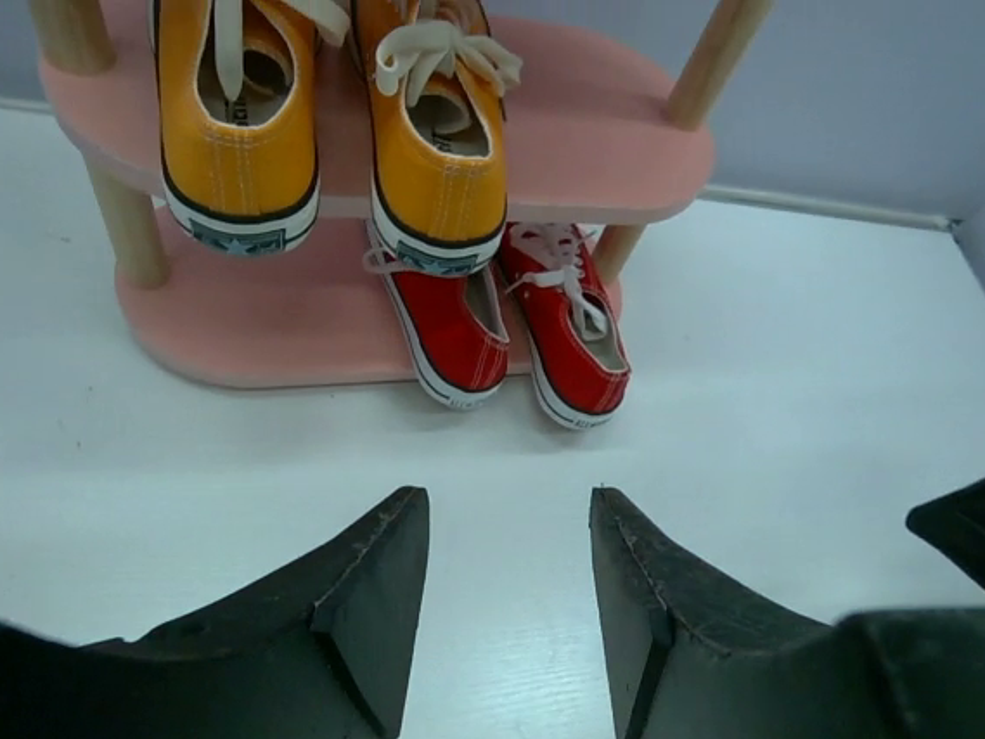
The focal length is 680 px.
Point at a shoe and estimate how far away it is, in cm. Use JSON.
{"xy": [435, 68], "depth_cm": 31.2}
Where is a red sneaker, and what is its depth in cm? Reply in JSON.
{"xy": [582, 369], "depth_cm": 47.5}
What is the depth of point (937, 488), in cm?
63.8
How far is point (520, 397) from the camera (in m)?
0.552
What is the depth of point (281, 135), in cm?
27.2
